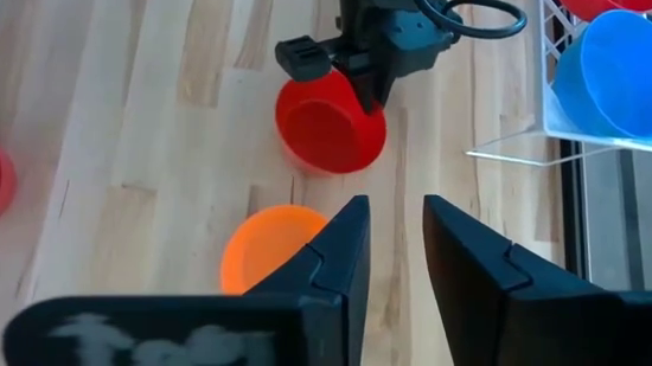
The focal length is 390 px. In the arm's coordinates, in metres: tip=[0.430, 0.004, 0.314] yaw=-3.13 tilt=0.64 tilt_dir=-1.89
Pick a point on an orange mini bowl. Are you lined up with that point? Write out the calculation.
Orange mini bowl: pixel (276, 231)
Spot straight below the gripper: (306, 238)
Error right in the image ≈ -0.031 m
Error up in the image ≈ 0.006 m
Image right, in the arm's axes = (cos(yaw), sin(yaw)) = (cos(-3.13), sin(-3.13)) = (-1.000, -0.012)
Image up, in the arm's axes = (-sin(yaw), cos(yaw)) = (0.012, -1.000)
Move = error right × image right + error up × image up = -0.031 × (-1.000, -0.012) + 0.006 × (0.012, -1.000) = (0.031, -0.006) m
Goal = tip + move = (0.430, 0.004) + (0.031, -0.006) = (0.461, -0.002) m
Distance to move = √(0.031² + (-0.006)²) = 0.032 m
Lined up (within 0.02 m)? 0.032 ≥ 0.02, so no
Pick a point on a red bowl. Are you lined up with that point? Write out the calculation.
Red bowl: pixel (331, 134)
Spot straight below the gripper: (306, 238)
Error right in the image ≈ 0.022 m
Error up in the image ≈ 0.115 m
Image right, in the arm's axes = (cos(yaw), sin(yaw)) = (cos(-3.13), sin(-3.13)) = (-1.000, -0.012)
Image up, in the arm's axes = (-sin(yaw), cos(yaw)) = (0.012, -1.000)
Move = error right × image right + error up × image up = 0.022 × (-1.000, -0.012) + 0.115 × (0.012, -1.000) = (-0.021, -0.115) m
Goal = tip + move = (0.430, 0.004) + (-0.021, -0.115) = (0.409, -0.111) m
Distance to move = √((-0.021)² + (-0.115)²) = 0.117 m
Lined up (within 0.02 m)? 0.117 ≥ 0.02, so no
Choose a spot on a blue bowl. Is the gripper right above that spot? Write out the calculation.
Blue bowl: pixel (619, 87)
Spot straight below the gripper: (306, 238)
Error right in the image ≈ 0.290 m
Error up in the image ≈ 0.147 m
Image right, in the arm's axes = (cos(yaw), sin(yaw)) = (cos(-3.13), sin(-3.13)) = (-1.000, -0.012)
Image up, in the arm's axes = (-sin(yaw), cos(yaw)) = (0.012, -1.000)
Move = error right × image right + error up × image up = 0.290 × (-1.000, -0.012) + 0.147 × (0.012, -1.000) = (-0.288, -0.150) m
Goal = tip + move = (0.430, 0.004) + (-0.288, -0.150) = (0.142, -0.146) m
Distance to move = √((-0.288)² + (-0.150)²) = 0.325 m
Lined up (within 0.02 m)? 0.325 ≥ 0.02, so no
